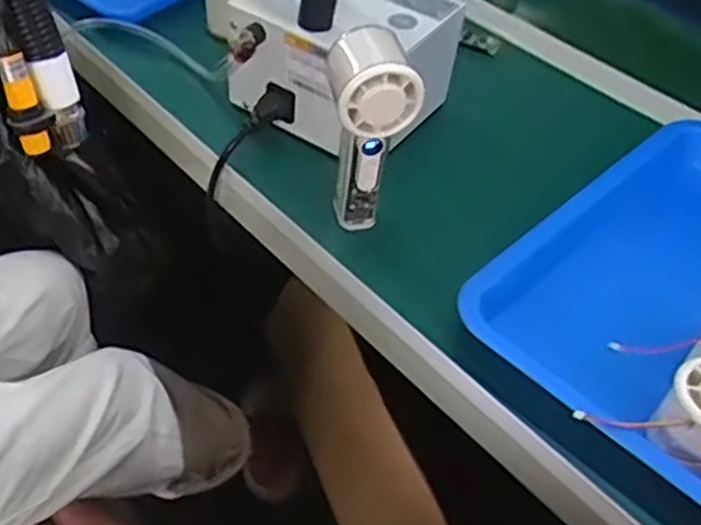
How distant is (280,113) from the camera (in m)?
0.658

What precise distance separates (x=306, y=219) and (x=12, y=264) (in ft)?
1.365

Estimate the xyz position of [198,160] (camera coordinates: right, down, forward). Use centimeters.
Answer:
(-13.9, -9.3, 67.6)

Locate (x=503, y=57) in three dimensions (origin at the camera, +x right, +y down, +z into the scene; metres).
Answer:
(0.153, -0.210, 0.802)

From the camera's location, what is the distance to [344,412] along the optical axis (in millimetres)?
913

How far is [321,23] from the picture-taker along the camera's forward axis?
1.992 ft

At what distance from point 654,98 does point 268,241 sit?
38.3 cm

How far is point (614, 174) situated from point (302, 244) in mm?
320

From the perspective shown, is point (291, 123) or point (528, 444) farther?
point (291, 123)

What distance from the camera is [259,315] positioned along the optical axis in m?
1.055

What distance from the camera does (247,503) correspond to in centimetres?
119.1

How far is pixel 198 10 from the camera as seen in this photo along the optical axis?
76.0 centimetres

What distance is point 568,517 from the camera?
51.5 centimetres

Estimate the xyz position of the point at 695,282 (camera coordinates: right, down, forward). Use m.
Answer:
(0.306, 0.018, 0.727)

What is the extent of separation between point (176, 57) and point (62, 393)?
1.232 feet

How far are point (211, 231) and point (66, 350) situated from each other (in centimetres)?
25.3

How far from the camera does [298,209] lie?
1.989 ft

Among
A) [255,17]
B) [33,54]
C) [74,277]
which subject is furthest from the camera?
[74,277]

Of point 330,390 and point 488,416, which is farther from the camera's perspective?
point 330,390

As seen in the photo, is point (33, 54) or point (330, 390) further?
point (330, 390)

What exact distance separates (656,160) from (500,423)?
0.320 m

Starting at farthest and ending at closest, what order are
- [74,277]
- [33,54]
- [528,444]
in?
[74,277], [528,444], [33,54]

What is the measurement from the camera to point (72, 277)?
90.0 cm
